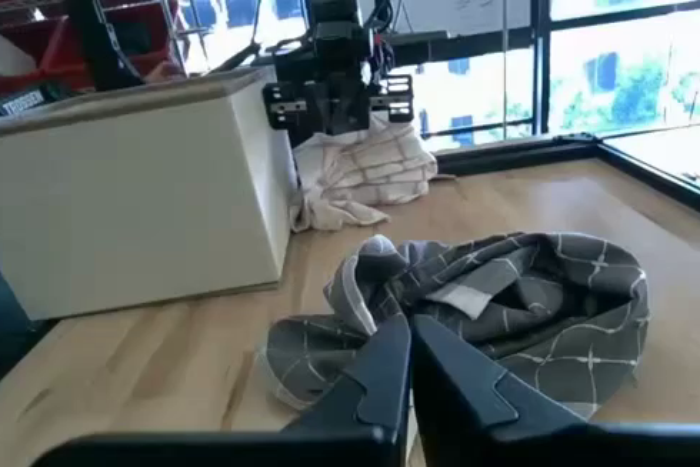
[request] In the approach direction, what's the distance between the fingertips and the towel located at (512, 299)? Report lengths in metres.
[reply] Close to 0.196 m.
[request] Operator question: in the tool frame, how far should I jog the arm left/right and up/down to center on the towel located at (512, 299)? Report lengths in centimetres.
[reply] Shift 9.0 cm to the right and 8.4 cm down.
